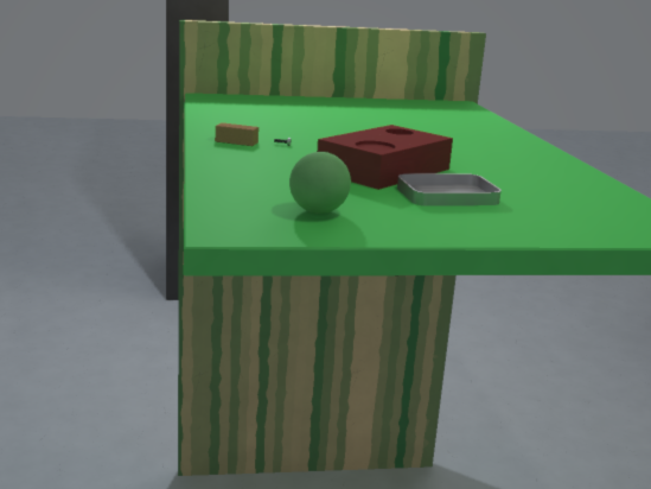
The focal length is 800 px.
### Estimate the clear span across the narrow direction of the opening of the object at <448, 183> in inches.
3

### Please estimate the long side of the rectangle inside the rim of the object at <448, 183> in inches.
4

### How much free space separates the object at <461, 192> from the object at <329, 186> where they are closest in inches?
4

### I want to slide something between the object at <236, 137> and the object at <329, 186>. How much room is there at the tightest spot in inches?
11

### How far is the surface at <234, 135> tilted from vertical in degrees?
0

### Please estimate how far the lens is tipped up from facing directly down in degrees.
70

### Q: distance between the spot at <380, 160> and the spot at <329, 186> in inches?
6

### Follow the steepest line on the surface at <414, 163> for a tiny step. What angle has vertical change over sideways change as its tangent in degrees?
90

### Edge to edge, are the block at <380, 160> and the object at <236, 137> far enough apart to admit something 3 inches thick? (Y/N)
Y

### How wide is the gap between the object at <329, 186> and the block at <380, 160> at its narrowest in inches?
4

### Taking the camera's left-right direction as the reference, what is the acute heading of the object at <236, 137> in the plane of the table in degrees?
15

